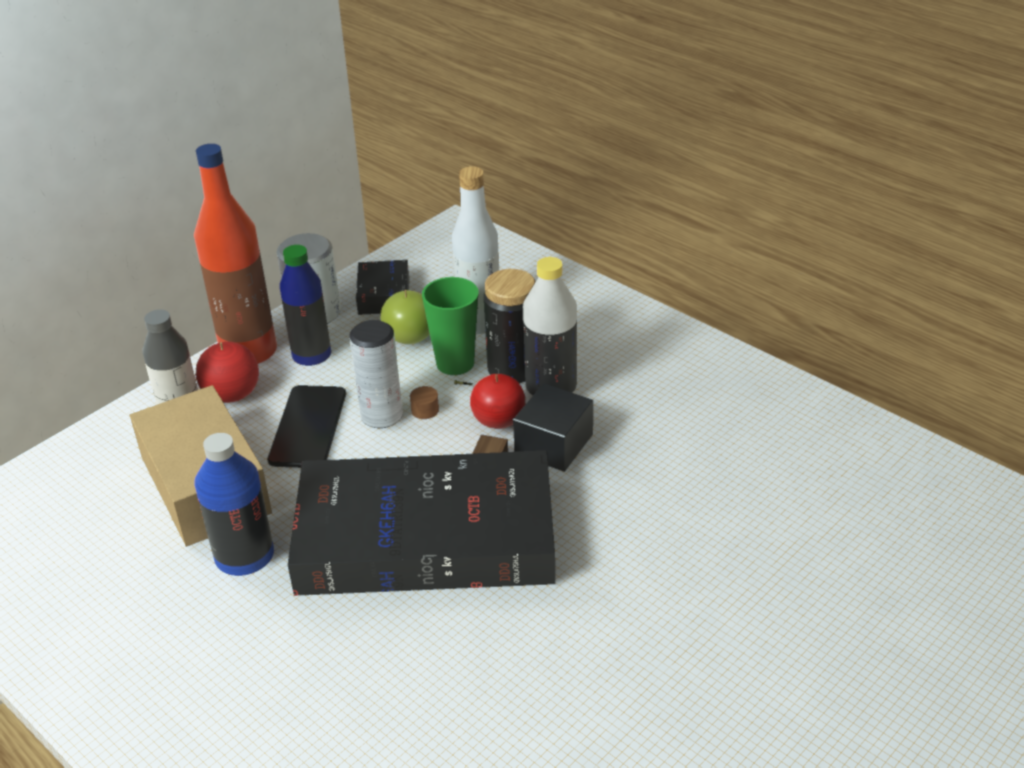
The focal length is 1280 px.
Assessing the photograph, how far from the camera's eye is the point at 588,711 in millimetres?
1254

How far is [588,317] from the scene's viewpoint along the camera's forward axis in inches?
69.00

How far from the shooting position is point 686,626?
1.332 m

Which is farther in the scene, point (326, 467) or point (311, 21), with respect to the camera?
point (311, 21)

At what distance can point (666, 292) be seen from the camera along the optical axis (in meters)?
2.873

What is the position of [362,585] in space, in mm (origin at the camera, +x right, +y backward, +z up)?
(-160, -1372, -216)

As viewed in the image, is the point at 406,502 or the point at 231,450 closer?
the point at 231,450

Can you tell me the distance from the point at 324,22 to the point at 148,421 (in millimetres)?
765

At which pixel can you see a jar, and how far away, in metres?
(506,321), 1.576 metres

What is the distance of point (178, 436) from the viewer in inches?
58.17

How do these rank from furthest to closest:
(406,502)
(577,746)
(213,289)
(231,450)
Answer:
(213,289)
(406,502)
(231,450)
(577,746)

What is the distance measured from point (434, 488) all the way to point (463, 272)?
35.8 cm

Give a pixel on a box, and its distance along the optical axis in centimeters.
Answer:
[422,523], 138.9 centimeters

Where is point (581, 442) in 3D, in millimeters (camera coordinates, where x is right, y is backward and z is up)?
(83, -1537, -70)

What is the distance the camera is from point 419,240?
191.4cm

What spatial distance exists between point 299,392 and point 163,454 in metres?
0.229

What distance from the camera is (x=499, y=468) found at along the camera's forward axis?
4.766 feet

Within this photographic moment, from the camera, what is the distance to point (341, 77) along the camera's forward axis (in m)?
2.033

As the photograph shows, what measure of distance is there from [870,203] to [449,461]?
1.993 m
